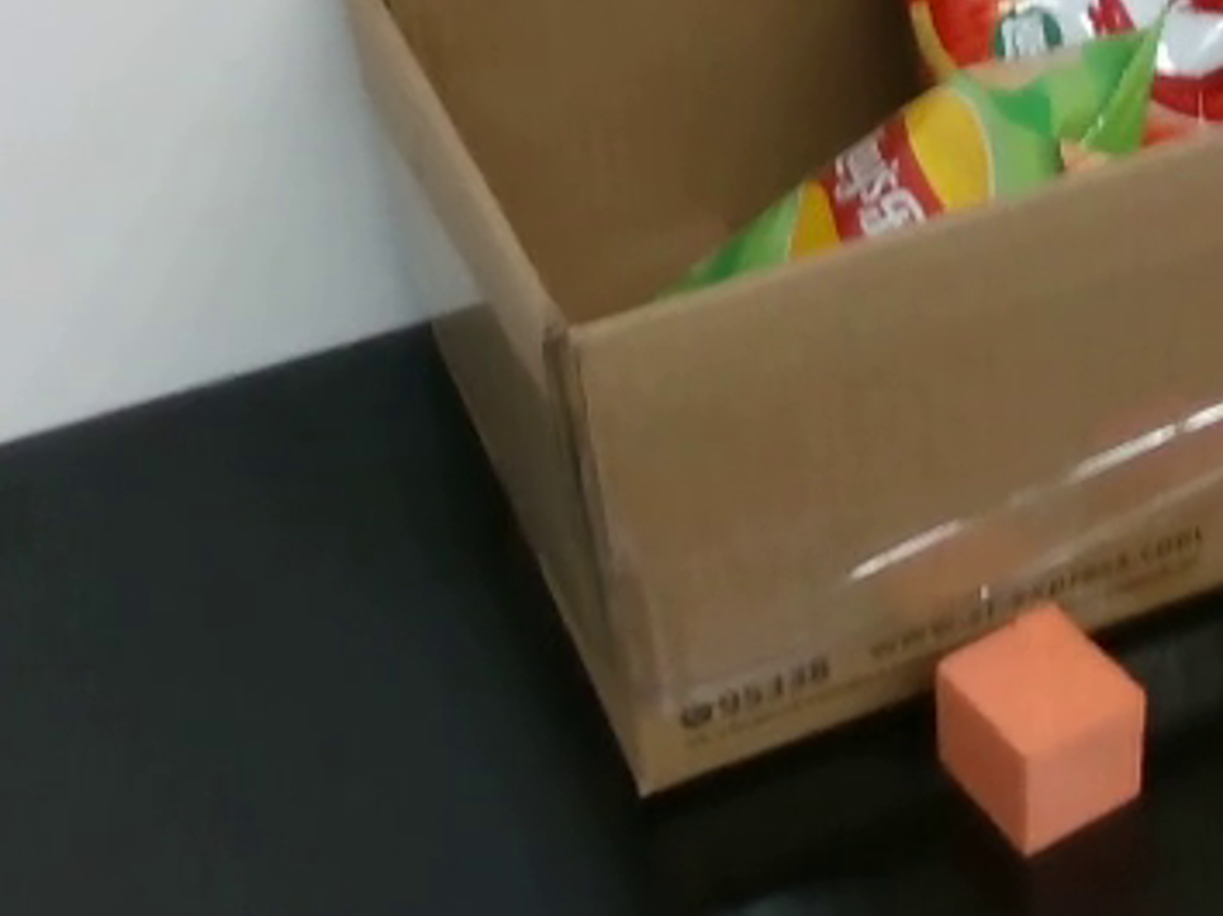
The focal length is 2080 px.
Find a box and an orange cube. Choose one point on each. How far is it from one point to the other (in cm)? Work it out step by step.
Box: at (1110, 392), depth ≈ 49.8 cm
Orange cube: at (1041, 720), depth ≈ 49.6 cm
Gap across the image ≈ 8.0 cm
Depth gap = 49.8 - 49.6 = 0.2 cm
Straight-line distance = √(gap across the image² + depth gap²) = √(8.0² + 0.2²) = 8.0 cm
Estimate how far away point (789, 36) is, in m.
0.669
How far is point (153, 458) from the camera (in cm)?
66.0
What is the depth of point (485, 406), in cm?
60.0
